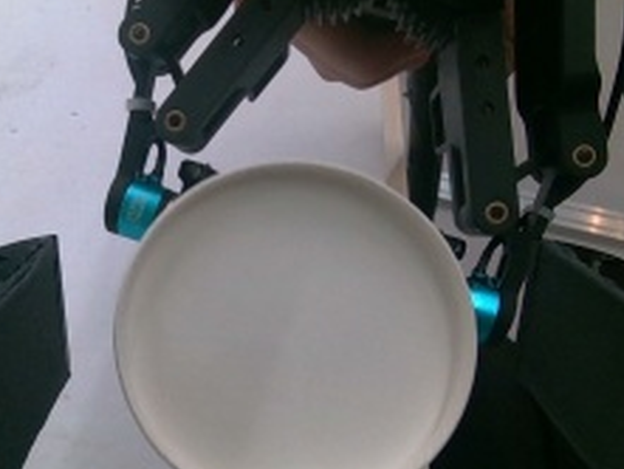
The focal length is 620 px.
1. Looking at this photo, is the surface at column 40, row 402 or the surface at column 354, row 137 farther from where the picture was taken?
The surface at column 354, row 137
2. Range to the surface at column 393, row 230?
About 0.096 meters
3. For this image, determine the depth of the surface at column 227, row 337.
About 0.089 meters
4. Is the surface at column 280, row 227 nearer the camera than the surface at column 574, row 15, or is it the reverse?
The surface at column 280, row 227
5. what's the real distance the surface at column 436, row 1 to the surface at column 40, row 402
About 0.117 meters
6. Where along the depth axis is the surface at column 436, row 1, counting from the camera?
About 0.143 meters
